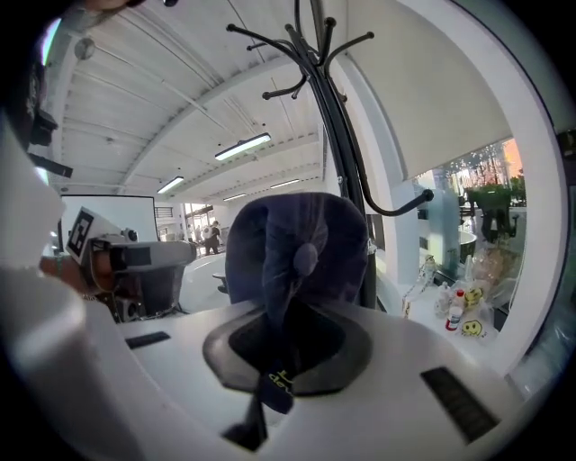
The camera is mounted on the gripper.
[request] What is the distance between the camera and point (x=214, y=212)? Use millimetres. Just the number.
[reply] 4309
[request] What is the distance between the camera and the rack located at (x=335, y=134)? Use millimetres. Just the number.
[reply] 219
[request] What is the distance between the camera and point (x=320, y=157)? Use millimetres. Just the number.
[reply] 3550
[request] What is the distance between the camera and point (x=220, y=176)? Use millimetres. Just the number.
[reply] 3623
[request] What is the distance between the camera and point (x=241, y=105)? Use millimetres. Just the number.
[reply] 1592
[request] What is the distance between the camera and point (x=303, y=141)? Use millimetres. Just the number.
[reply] 2798
